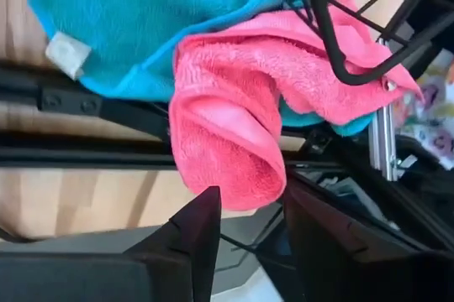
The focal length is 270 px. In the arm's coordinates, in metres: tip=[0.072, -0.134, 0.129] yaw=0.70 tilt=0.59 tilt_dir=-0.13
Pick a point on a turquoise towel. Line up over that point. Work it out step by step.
Turquoise towel: at (128, 42)
Where the gripper would land: (194, 103)
Gap right in the image ≈ -0.024 m
Gap up in the image ≈ 0.016 m
Image right, in the arm's axes = (cos(yaw), sin(yaw)) = (cos(0.70), sin(0.70)) = (0.765, 0.644)
Image up, in the arm's axes = (-sin(yaw), cos(yaw)) = (-0.644, 0.765)
Move = gap right × image right + gap up × image up = -0.024 × (0.765, 0.644) + 0.016 × (-0.644, 0.765) = (-0.029, -0.003) m
New position = tip + move = (0.072, -0.134) + (-0.029, -0.003) = (0.043, -0.137) m
Length of the move = √((-0.029)² + (-0.003)²) = 0.029 m
Lined up before moving (within 0.02 m)? 0.029 ≥ 0.02, so no
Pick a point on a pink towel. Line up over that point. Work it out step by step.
Pink towel: at (229, 134)
Where the gripper would land: (194, 103)
Gap right in the image ≈ 0.013 m
Gap up in the image ≈ -0.012 m
Image right, in the arm's axes = (cos(yaw), sin(yaw)) = (cos(0.70), sin(0.70)) = (0.765, 0.644)
Image up, in the arm's axes = (-sin(yaw), cos(yaw)) = (-0.644, 0.765)
Move = gap right × image right + gap up × image up = 0.013 × (0.765, 0.644) + (-0.012) × (-0.644, 0.765) = (0.018, -0.001) m
New position = tip + move = (0.072, -0.134) + (0.018, -0.001) = (0.090, -0.135) m
Length of the move = √(0.018² + (-0.001)²) = 0.018 m
Lined up before moving (within 0.02 m)? 0.018 < 0.02, so yes
